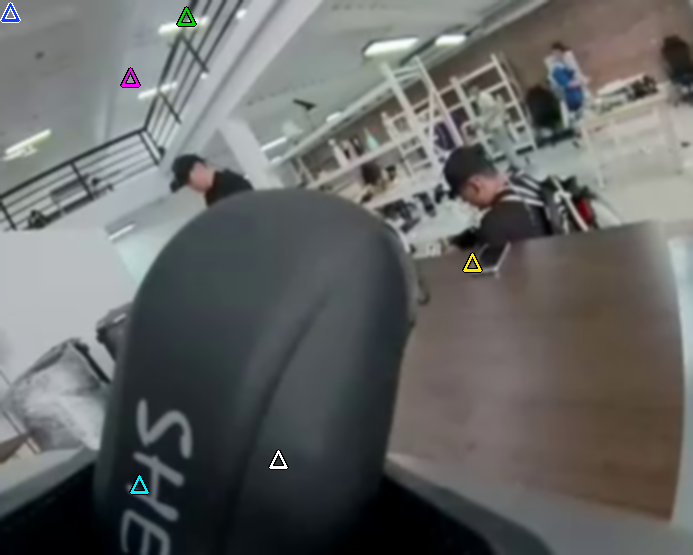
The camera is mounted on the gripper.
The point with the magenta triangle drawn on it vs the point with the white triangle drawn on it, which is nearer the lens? The point with the white triangle drawn on it is nearer the lens.
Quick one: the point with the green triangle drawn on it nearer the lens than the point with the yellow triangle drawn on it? Nope
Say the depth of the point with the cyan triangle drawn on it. The camera is 69 mm from the point with the cyan triangle drawn on it.
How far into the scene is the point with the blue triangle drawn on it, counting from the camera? Depth: 2404 mm.
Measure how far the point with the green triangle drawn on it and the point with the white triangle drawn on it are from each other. roughly 4689 mm
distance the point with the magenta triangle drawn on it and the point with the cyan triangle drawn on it I'd say 7116 mm.
